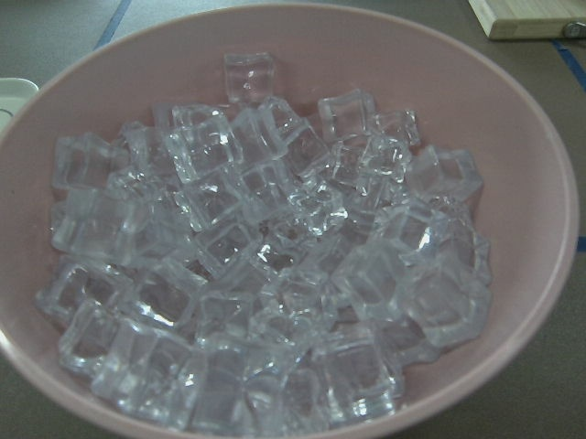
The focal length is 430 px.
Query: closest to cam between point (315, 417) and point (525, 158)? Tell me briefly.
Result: Pretty sure it's point (315, 417).
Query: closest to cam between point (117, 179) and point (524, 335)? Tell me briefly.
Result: Pretty sure it's point (524, 335).
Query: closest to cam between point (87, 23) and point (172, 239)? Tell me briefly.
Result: Pretty sure it's point (172, 239).
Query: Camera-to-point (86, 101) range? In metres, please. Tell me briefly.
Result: Maybe 0.184 metres.
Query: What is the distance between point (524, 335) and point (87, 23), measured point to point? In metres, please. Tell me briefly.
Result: 0.456 metres or so.
